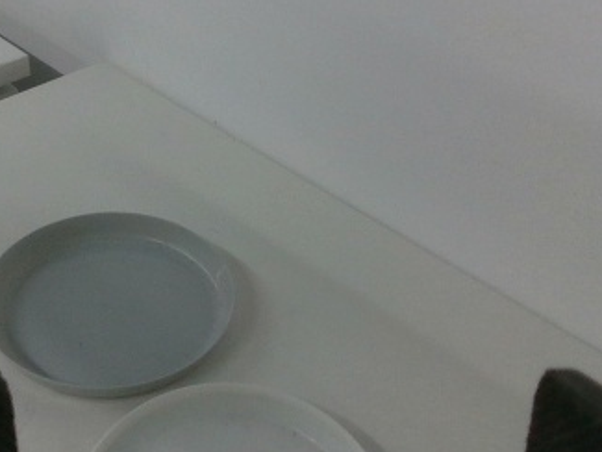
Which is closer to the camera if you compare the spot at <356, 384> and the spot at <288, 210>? spot at <356, 384>
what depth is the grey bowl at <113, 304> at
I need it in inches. 24.4
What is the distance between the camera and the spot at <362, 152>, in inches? 28.4
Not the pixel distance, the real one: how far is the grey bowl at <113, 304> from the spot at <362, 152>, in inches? 9.8
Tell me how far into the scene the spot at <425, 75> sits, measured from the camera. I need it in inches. 25.2
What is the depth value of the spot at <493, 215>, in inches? 26.0
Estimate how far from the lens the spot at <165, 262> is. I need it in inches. 26.0
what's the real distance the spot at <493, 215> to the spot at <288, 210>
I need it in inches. 6.8
